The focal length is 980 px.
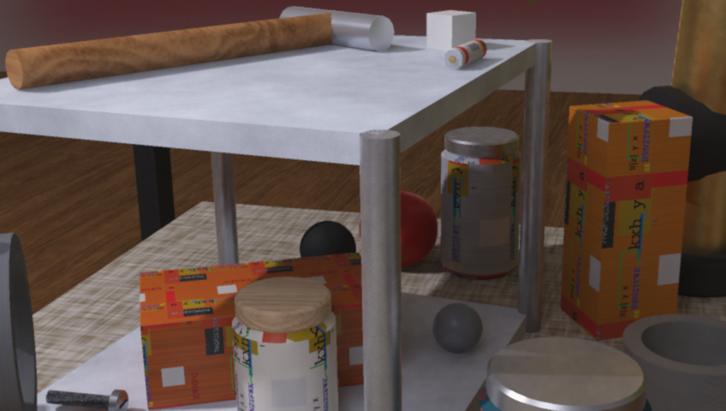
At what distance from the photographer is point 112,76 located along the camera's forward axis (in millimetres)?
664

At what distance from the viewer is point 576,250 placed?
858 millimetres

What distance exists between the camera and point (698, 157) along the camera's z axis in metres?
0.887

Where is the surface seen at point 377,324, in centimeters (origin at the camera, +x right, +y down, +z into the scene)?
(0.7, 6.2, 51.1)

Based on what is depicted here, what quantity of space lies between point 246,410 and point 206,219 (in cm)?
53.9

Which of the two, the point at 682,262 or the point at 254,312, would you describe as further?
the point at 682,262

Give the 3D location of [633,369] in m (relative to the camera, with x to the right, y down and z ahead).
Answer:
(0.141, 0.086, 0.515)

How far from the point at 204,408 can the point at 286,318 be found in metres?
0.123

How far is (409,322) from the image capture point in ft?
2.756

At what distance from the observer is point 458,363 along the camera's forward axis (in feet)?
2.509

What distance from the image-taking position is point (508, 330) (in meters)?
0.820

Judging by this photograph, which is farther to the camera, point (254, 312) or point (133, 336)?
point (133, 336)

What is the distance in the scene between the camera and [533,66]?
0.786m

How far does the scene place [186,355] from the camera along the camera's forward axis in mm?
697

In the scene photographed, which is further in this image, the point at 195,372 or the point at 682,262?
the point at 682,262

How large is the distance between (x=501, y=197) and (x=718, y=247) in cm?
21.0

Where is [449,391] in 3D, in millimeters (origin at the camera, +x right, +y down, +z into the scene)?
(64, 137, 722)

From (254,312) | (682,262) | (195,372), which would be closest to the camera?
(254,312)

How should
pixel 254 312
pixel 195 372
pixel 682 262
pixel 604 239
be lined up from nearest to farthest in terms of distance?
1. pixel 254 312
2. pixel 195 372
3. pixel 604 239
4. pixel 682 262

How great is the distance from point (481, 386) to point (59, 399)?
0.306 meters

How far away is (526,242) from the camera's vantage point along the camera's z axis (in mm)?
832

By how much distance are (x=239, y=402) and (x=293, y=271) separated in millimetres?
140

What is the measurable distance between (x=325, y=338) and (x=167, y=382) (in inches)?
5.17
